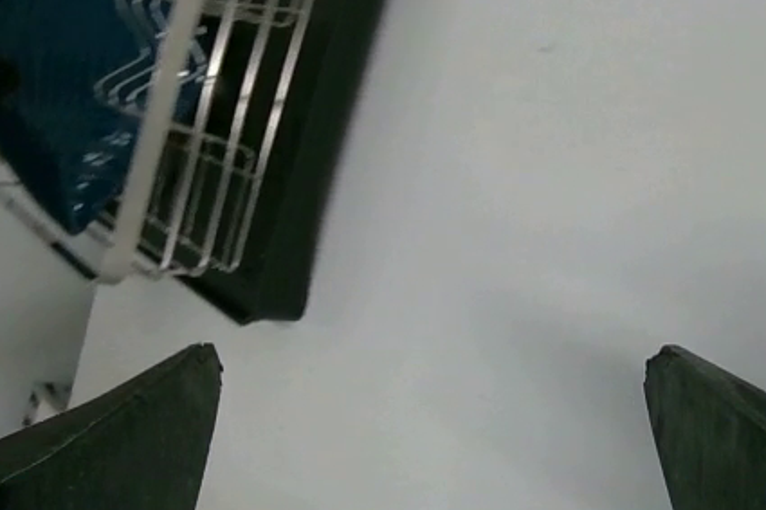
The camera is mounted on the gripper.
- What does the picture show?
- Two dark gripper fingers are above a pale surface, with a wire rack on a dark tray holding something blue at the upper left.
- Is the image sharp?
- No, the image looks rather soft and blurry.
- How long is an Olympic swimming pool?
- 50 metres
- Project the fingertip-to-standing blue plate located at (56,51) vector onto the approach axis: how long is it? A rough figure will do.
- Around 0.32 m.
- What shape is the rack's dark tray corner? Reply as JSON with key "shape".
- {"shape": "rounded"}
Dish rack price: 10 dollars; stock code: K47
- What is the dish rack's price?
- 10 dollars
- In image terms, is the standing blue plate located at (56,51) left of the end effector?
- Yes.
